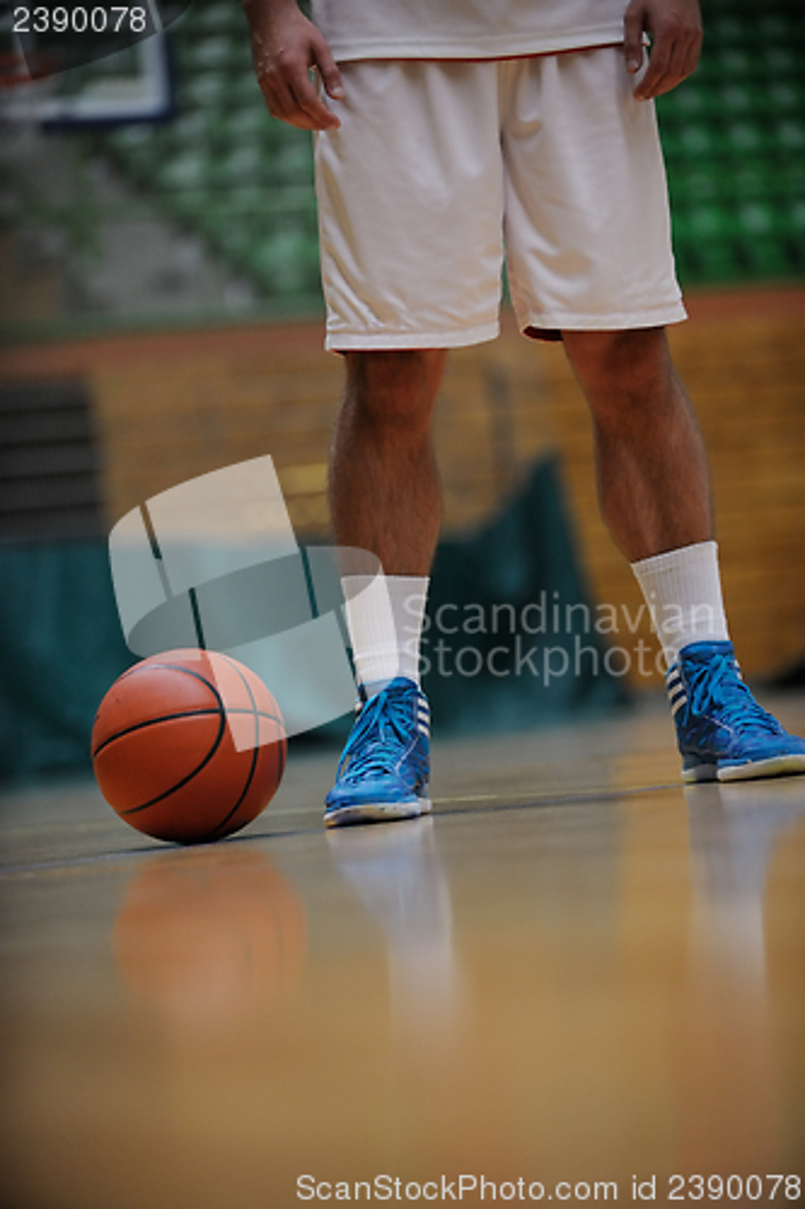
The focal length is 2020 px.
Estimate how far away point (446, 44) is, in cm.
255.9
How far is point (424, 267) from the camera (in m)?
2.589
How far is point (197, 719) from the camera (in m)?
2.412
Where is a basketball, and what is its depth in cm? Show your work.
Pixel: (189, 745)
Edge pixels: (93, 750), (286, 743)
Apparent span = sqrt((286 - 93)^2 + (750 - 743)^2) = 193 px
Real span: about 23.3 cm
Distance from the camera = focal length * real span / apparent span = 2020 * 23.3 / 193 = 243.9 cm
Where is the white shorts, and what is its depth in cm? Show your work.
Pixel: (487, 201)
Edge pixels: (322, 216), (665, 187)
Apparent span = sqrt((665 - 322)^2 + (216 - 187)^2) = 344 px
Real span: about 44.4 cm
Distance from the camera = focal length * real span / apparent span = 2020 * 44.4 / 344 = 260.7 cm
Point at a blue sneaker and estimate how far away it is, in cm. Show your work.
Pixel: (385, 760)
Edge pixels: (363, 820), (412, 680)
Apparent span = sqrt((412 - 363)^2 + (820 - 680)^2) = 148 px
Real span: about 18.6 cm
Distance from the camera = focal length * real span / apparent span = 2020 * 18.6 / 148 = 253.9 cm
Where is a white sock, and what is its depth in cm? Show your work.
Pixel: (685, 598)
Edge pixels: (678, 550), (690, 641)
Apparent span = sqrt((690 - 678)^2 + (641 - 550)^2) = 92 px
Real span: about 12.4 cm
Distance from the camera = focal length * real span / apparent span = 2020 * 12.4 / 92 = 272.3 cm
